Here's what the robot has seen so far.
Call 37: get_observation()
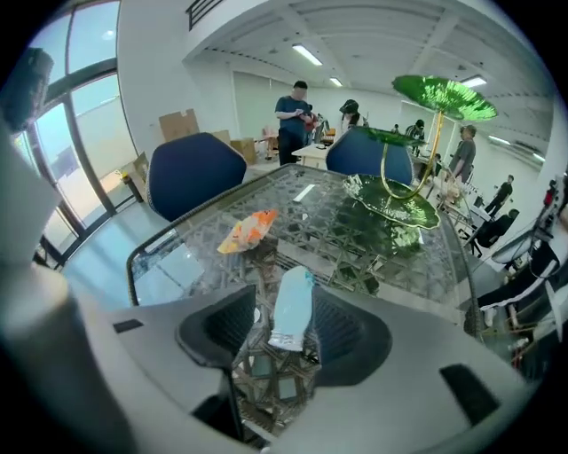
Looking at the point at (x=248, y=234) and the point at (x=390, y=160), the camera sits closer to the point at (x=248, y=234).
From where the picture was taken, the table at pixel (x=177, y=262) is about 20.4 centimetres away.
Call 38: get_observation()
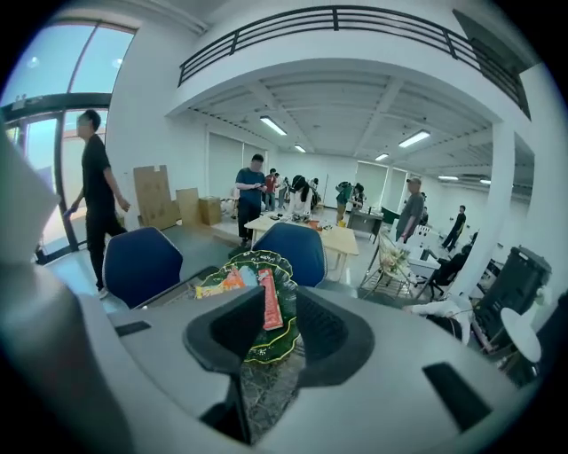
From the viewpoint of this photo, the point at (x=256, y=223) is 182.9 centimetres away.
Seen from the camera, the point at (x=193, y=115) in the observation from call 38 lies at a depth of 238.2 centimetres.
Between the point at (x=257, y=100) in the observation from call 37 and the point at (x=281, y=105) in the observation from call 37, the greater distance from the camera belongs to the point at (x=257, y=100) in the observation from call 37.
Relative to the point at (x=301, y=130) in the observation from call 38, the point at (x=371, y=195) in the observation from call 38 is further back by 172.2 centimetres.
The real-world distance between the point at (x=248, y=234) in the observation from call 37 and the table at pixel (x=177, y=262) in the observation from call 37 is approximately 15.4 centimetres.
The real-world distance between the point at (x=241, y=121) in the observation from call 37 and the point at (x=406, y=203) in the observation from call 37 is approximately 422.3 centimetres.
